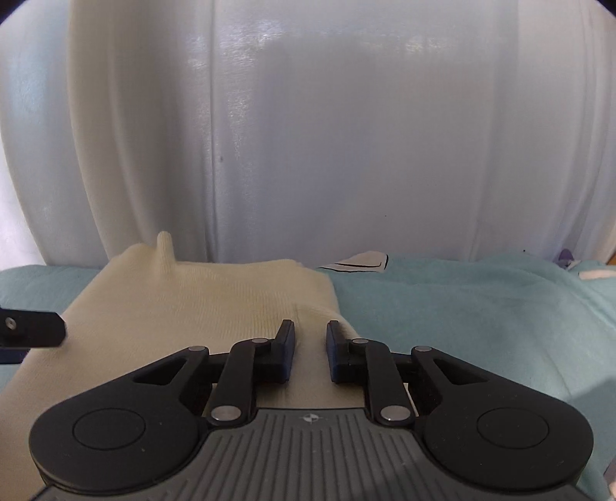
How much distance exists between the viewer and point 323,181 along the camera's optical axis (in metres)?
0.360

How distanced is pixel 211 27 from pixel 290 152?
0.664ft

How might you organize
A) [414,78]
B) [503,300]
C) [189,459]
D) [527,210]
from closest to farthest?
[189,459]
[503,300]
[414,78]
[527,210]

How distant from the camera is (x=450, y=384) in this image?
2.50 inches

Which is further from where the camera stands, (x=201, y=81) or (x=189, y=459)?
(x=201, y=81)

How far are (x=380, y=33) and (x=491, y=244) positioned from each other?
36.8 cm

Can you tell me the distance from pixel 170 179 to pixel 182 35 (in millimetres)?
194

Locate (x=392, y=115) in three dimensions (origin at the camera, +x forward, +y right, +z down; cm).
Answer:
(31.7, 10.3, -18.7)

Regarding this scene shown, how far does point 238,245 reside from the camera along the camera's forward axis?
396 mm

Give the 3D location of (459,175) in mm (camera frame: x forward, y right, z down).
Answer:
(356, 212, -126)

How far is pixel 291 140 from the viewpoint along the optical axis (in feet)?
1.092

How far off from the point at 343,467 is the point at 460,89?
0.421 metres

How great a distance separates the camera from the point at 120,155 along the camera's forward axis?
27.0 centimetres

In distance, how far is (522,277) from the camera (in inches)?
9.50

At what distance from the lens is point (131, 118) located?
0.841 ft

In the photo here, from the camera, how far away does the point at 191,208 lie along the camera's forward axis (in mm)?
365

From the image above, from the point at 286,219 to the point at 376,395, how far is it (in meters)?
0.337

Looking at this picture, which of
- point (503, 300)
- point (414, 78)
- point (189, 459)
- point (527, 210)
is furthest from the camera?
point (527, 210)

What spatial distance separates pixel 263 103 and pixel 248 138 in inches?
1.93

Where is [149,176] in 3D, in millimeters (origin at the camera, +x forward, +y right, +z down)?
(308, -204, -110)

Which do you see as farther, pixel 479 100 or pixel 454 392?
pixel 479 100

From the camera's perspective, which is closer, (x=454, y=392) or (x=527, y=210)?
(x=454, y=392)

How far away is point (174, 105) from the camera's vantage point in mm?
289
